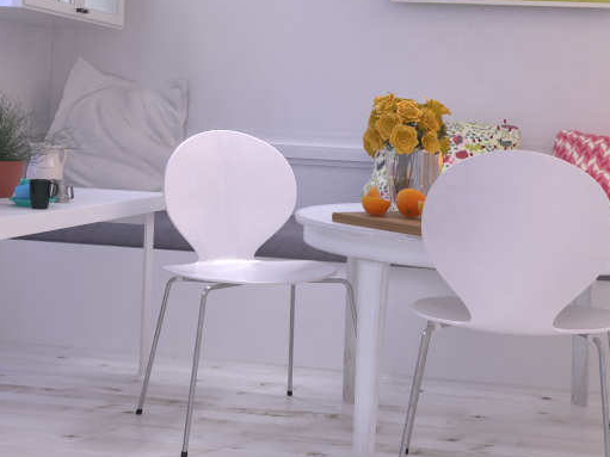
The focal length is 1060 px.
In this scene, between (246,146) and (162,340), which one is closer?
(246,146)

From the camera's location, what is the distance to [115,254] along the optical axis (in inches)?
158

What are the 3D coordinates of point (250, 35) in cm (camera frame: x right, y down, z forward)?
(-24, -84, 458)

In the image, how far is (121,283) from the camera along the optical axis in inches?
158

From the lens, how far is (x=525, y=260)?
231 centimetres

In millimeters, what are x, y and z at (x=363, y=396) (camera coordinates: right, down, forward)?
(146, 415, 2646)

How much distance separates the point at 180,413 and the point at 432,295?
996 mm

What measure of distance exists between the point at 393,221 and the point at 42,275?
77.3 inches

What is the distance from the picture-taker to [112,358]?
3922 millimetres

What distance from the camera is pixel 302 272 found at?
3138 millimetres

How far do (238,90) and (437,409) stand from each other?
1876mm

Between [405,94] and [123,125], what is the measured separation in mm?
1204

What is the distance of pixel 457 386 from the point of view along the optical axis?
11.9 ft

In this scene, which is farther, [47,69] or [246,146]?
[47,69]

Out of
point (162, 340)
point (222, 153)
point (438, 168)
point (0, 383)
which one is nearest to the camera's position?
point (438, 168)

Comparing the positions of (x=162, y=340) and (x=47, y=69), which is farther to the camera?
(x=47, y=69)

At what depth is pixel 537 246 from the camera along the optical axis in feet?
7.54

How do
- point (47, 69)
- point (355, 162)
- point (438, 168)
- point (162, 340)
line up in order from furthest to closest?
point (47, 69) > point (355, 162) > point (162, 340) > point (438, 168)

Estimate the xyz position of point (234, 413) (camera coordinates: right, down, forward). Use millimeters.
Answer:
(-206, 551, 3244)

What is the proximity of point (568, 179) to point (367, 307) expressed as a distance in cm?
63

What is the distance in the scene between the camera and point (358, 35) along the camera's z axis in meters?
4.45

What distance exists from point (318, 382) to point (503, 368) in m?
0.65

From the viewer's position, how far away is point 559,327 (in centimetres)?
245
